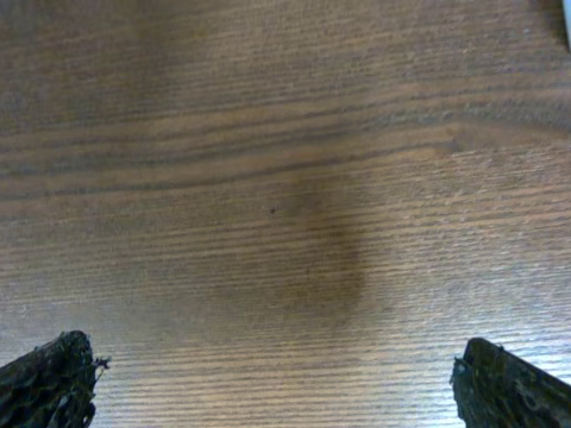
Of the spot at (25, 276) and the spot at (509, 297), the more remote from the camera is the spot at (25, 276).
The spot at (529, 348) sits 13.4 centimetres from the camera.
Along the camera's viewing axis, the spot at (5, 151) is 16.2 centimetres out.
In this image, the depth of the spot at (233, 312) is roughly 14.6 centimetres.
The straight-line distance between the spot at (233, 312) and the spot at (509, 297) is 9.9 centimetres.
